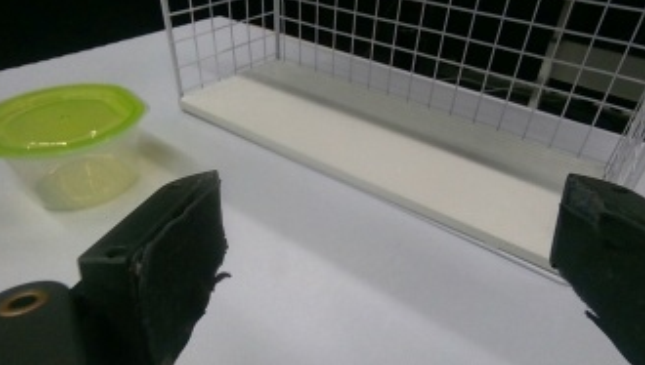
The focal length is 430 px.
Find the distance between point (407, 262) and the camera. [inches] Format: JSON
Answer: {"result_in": 11.4}
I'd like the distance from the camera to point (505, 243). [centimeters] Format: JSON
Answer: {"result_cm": 29.2}
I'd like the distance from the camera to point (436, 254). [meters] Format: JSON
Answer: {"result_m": 0.296}
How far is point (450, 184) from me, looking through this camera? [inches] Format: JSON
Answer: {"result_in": 13.5}
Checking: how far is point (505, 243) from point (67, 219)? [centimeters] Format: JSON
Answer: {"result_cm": 31.3}
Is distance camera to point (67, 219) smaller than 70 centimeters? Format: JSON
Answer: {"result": true}
